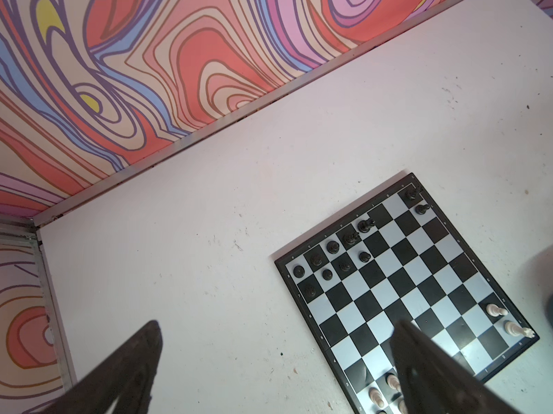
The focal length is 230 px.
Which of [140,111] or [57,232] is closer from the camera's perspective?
[140,111]

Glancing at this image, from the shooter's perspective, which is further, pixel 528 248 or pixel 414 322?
pixel 528 248

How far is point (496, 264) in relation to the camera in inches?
15.07

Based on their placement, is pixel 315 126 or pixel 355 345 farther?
pixel 315 126

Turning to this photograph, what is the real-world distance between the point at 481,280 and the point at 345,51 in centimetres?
48.4

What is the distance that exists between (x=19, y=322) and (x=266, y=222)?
0.44 m

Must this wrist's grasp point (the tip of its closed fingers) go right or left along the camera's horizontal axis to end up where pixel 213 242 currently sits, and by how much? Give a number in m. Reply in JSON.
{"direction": "left", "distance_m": 0.109}

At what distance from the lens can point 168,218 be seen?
41.9cm

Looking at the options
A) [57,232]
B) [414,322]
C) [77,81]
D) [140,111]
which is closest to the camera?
[77,81]

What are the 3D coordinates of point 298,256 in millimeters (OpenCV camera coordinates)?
(36, 75, 380)

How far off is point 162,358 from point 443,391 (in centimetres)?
41.4

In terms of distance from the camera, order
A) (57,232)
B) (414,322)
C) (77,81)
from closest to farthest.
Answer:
(77,81) < (414,322) < (57,232)

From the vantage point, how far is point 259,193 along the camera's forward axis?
0.42 metres

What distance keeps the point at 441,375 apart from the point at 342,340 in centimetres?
31.9

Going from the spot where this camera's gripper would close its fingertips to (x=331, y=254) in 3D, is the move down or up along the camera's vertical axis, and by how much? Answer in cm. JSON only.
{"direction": "down", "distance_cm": 2.3}

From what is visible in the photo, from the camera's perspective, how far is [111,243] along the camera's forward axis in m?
0.41

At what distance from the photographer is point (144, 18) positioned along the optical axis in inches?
11.26

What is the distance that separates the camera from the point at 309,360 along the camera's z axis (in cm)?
35.8

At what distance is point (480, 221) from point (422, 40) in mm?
373

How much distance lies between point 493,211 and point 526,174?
3.81 inches

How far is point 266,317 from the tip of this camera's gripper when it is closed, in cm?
30.3

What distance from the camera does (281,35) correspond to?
0.40 meters

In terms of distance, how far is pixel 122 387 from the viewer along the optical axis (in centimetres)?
7.7

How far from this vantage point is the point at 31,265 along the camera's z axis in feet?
1.45

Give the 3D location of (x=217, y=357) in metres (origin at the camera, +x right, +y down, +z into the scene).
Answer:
(-0.092, 0.218, 0.363)

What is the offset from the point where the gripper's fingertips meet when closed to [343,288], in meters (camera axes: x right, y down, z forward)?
(0.106, 0.069, 0.270)

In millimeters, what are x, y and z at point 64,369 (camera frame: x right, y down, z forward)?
(-362, 259, 397)
